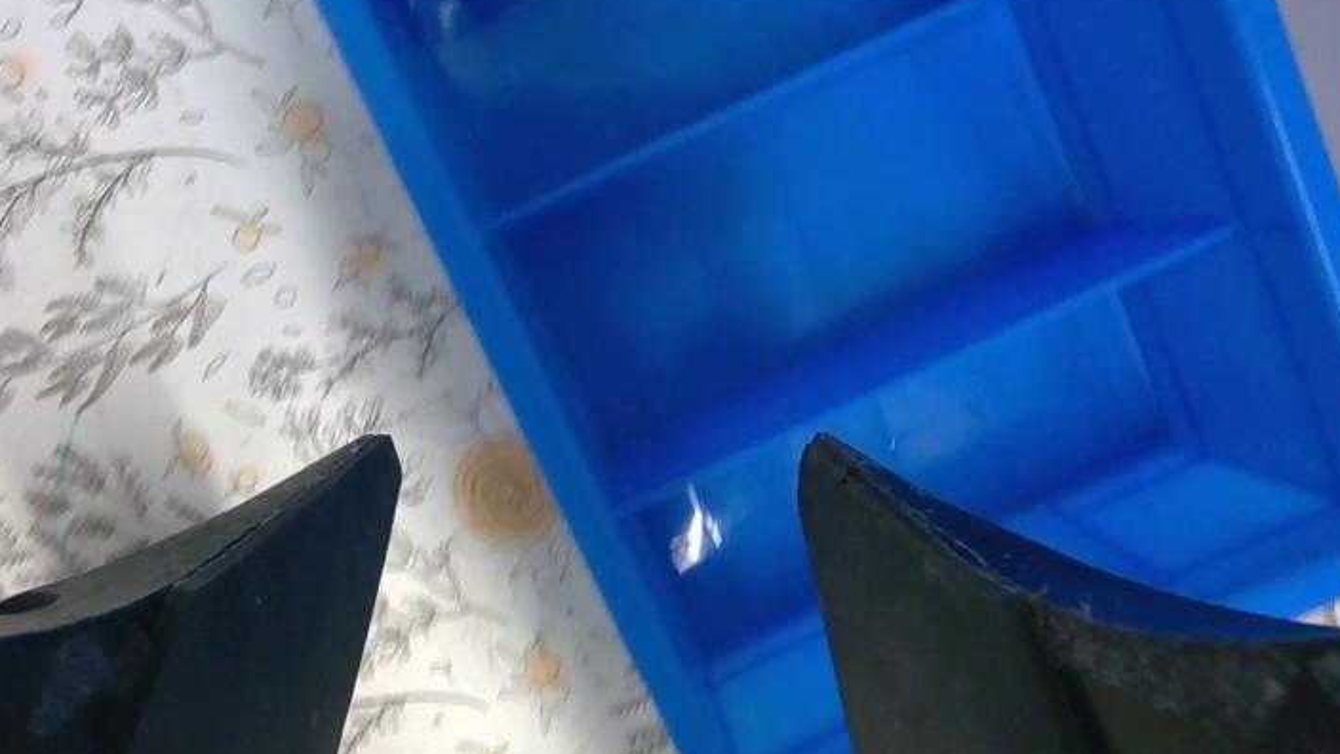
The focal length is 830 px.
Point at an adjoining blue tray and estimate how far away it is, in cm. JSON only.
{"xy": [855, 145], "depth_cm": 26.8}
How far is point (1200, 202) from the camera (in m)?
0.220
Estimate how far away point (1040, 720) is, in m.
0.066
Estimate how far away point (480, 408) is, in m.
0.277
